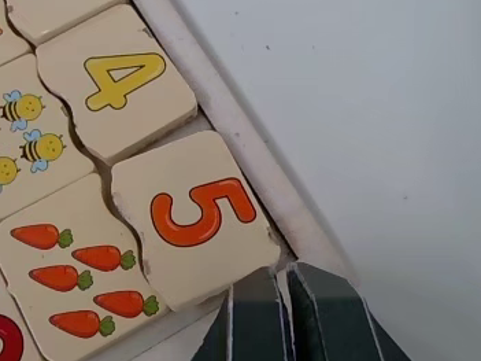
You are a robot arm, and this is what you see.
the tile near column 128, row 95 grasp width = 2.5 cm
